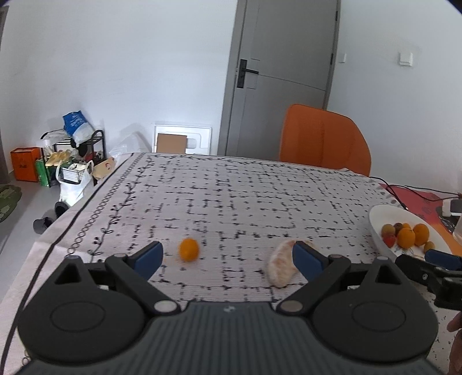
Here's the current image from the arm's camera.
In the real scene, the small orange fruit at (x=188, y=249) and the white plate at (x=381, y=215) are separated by thirteen inches, point to point.
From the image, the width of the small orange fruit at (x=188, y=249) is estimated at one inch.
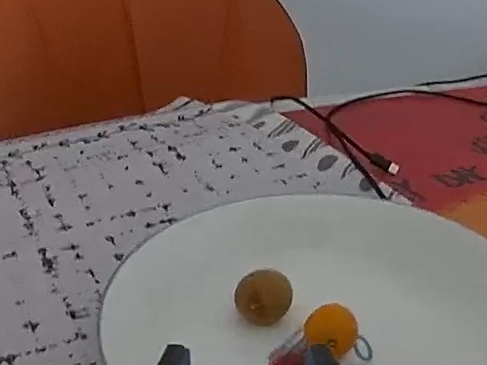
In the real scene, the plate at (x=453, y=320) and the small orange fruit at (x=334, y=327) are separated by three inches, point to point.
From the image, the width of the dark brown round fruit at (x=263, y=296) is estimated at one inch.
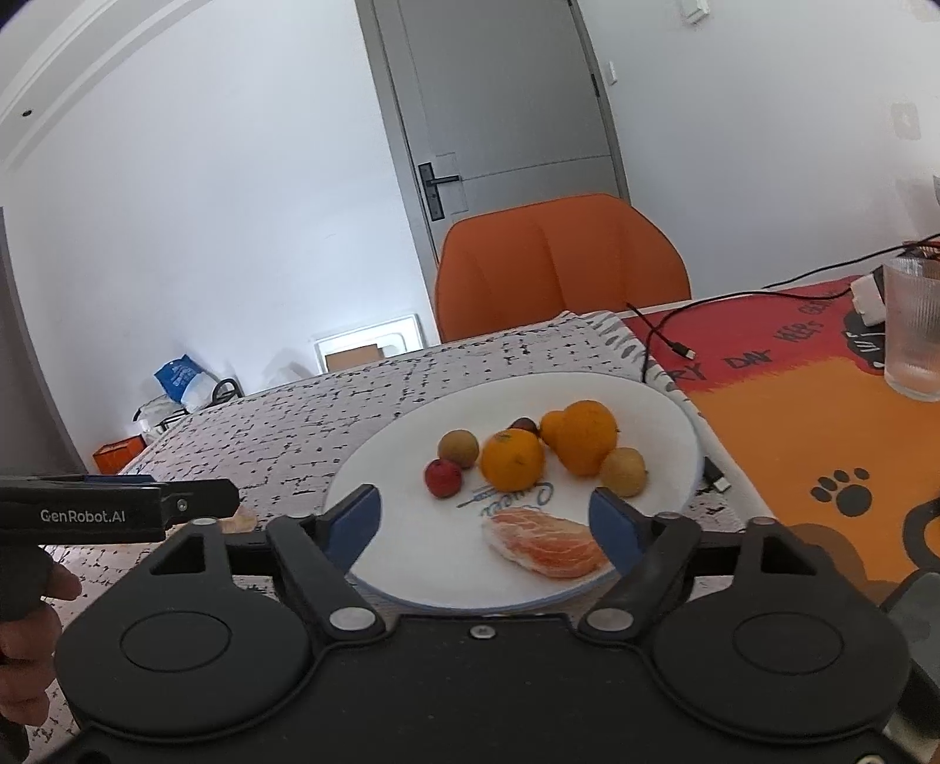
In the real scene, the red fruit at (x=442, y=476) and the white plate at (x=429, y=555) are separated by two inches, point to point.
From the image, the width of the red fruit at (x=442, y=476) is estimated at one inch.
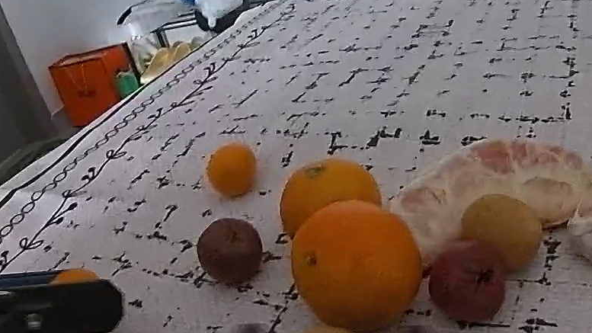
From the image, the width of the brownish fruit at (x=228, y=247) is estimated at one inch.
